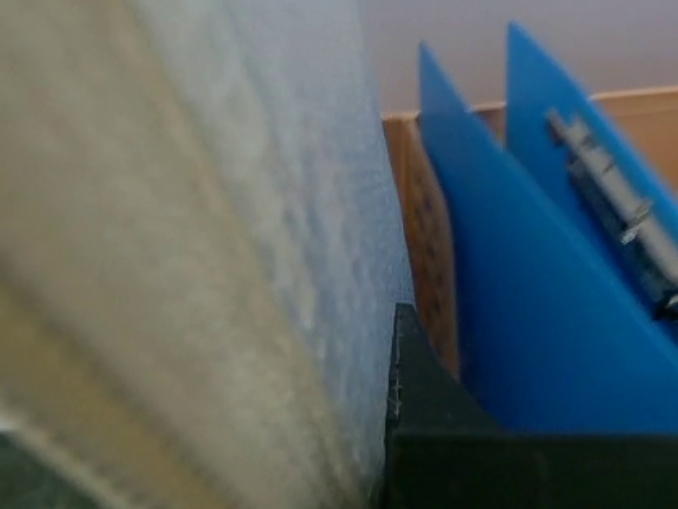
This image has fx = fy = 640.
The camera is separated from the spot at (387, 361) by 108 millimeters.
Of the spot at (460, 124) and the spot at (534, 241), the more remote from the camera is the spot at (460, 124).
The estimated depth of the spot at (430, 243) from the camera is 285 millimeters.
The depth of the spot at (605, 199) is 189 millimeters.
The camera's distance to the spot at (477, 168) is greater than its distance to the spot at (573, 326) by 44 millimeters.
